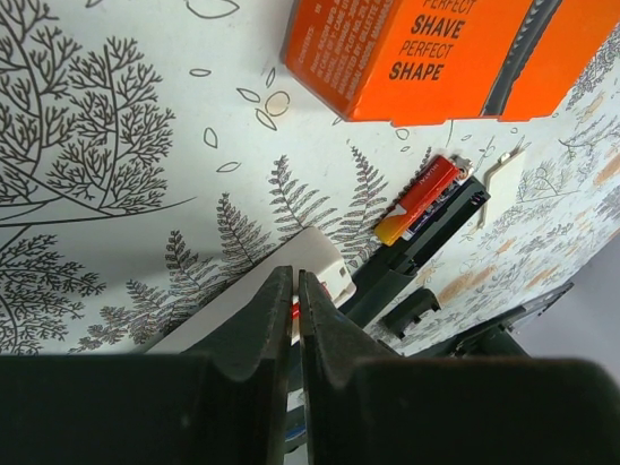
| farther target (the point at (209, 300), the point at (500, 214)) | point at (500, 214) |
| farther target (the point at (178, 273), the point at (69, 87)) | point at (178, 273) |
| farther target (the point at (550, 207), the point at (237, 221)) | point at (550, 207) |
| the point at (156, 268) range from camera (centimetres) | 13.2 |
